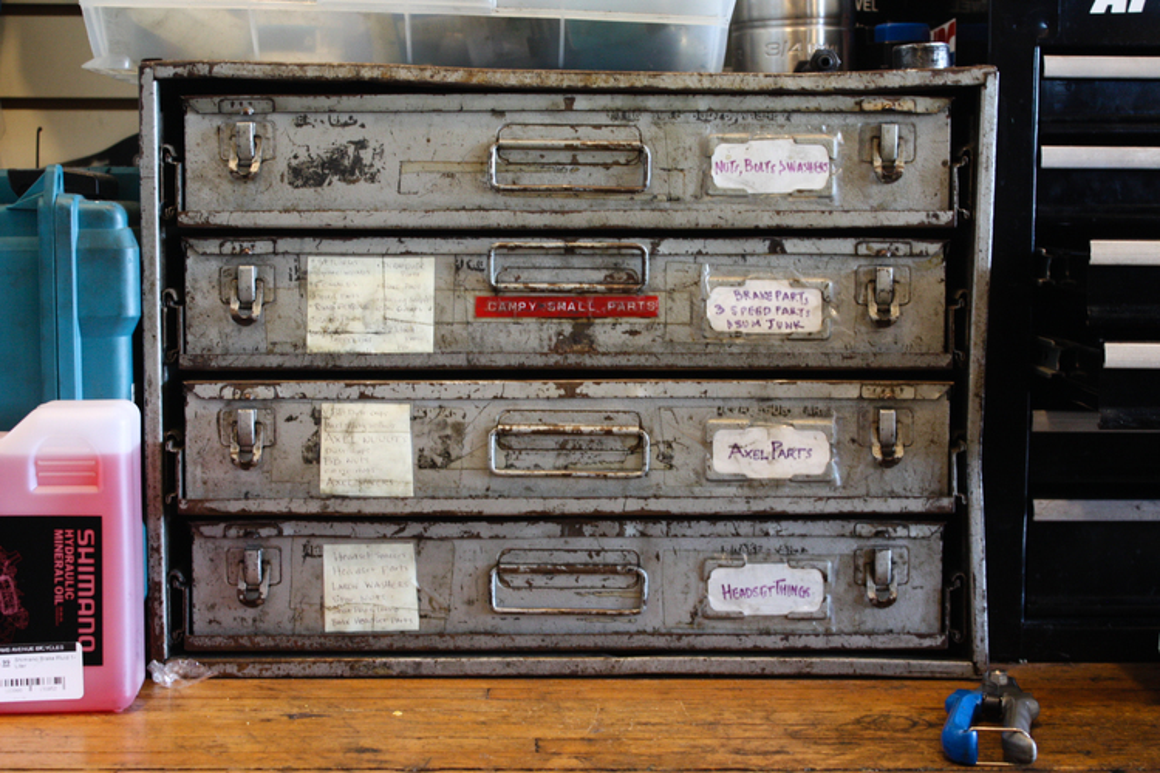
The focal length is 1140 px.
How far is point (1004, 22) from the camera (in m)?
0.681
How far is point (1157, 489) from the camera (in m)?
0.708
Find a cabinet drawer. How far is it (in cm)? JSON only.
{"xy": [565, 449], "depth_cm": 69.1}
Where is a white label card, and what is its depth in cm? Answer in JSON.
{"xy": [370, 305], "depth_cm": 68.6}
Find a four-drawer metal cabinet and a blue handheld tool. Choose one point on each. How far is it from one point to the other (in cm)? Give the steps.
Four-drawer metal cabinet: pixel (563, 371), depth ~ 71.0 cm
Blue handheld tool: pixel (990, 710), depth ~ 63.8 cm
Offset in the image plane ~ 30.8 cm
Depth offset = 71.0 - 63.8 = 7.2 cm
Total distance = sqrt(offset in the image plane**2 + depth offset**2) = sqrt(30.8**2 + 7.2**2) = 31.6 cm
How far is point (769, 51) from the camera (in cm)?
73.5
